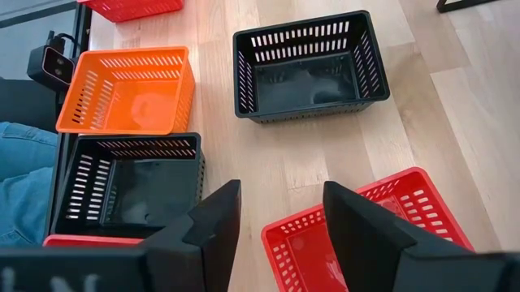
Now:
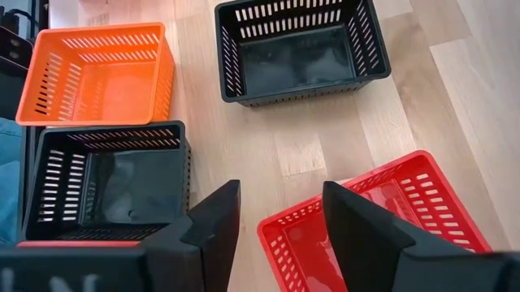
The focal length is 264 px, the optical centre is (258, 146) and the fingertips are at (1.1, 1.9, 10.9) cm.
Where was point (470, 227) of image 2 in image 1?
[464, 243]
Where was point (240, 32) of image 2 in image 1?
[255, 56]
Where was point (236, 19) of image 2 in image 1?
[252, 45]
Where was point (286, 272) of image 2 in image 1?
[286, 277]
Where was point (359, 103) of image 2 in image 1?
[362, 123]
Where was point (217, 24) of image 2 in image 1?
[234, 49]
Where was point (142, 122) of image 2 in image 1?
[163, 133]
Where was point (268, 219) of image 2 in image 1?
[271, 224]
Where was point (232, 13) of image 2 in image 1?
[248, 39]
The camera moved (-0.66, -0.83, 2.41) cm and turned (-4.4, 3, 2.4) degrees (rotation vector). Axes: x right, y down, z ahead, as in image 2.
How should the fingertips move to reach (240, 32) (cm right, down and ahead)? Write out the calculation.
In image 1: (255, 56)
Lens distortion: small
Corrected for the turn = (255, 56) rotated by (4.4, -3, -2.4) degrees = (237, 33)
Shift in x = 237 - 240 = -3 px, too small to triangulate
Depth ≈ 31.0 cm
Right of the camera ≈ -2.1 cm
Down from the camera ≈ -13.6 cm
From the fingertips = (right, down, depth) - fingertips = (-2.1, -13.6, 31.0) - (1.1, 1.9, 10.9) = (-3.2, -15.5, 20.1) cm
Between the fingers? no
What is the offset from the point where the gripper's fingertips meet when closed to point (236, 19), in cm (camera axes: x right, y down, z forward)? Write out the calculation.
In image 1: (252, 45)
Lens distortion: small
Corrected for the turn = (252, 45) rotated by (4.4, -3, -2.4) degrees = (233, 21)
Shift in x = 233 - 236 = -3 px, too small to triangulate
Depth ≈ 29.5 cm
Right of the camera = (x - centre x) * depth / focal length = (236 - 258) * 29.5 / 264 = -2.5 cm
Down from the camera = (y - centre y) * depth / focal length = (19 - 146) * 29.5 / 264 = -14.2 cm
From the fingertips = (right, down, depth) - fingertips = (-2.5, -14.2, 29.5) - (1.1, 1.9, 10.9) = (-3.6, -16.1, 18.6) cm
Between the fingers? no
